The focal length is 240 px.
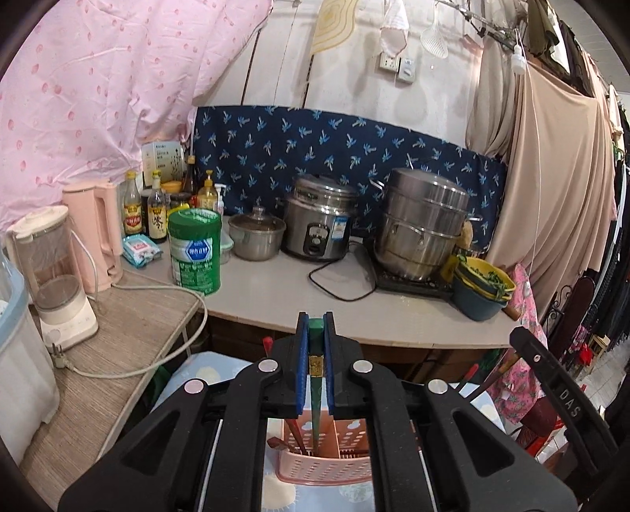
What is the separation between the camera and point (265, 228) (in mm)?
723

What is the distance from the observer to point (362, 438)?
0.263m

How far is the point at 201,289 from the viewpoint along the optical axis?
520 millimetres

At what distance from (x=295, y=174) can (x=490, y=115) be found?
989mm

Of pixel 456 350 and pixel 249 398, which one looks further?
pixel 456 350

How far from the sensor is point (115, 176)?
1.756 feet

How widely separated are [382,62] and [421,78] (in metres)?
0.211

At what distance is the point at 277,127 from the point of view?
87.6cm

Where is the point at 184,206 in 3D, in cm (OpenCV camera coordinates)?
(-45.3, -17.1, 74.0)

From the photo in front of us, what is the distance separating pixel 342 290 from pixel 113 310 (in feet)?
1.947

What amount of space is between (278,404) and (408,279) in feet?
2.380

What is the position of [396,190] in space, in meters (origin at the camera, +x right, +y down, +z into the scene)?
(0.238, -0.191, 0.672)

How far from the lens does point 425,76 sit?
32.79 inches

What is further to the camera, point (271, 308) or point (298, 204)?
point (298, 204)

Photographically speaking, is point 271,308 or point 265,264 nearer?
point 271,308

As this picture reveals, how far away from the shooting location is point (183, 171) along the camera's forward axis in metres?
0.920

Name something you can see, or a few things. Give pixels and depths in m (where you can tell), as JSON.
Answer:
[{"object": "desk", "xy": [275, 291], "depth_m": 0.623}, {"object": "green chopstick", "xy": [315, 378]}, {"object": "pink basket", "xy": [323, 468]}, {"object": "green can", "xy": [195, 252], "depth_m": 0.474}]

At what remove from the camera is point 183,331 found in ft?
1.348
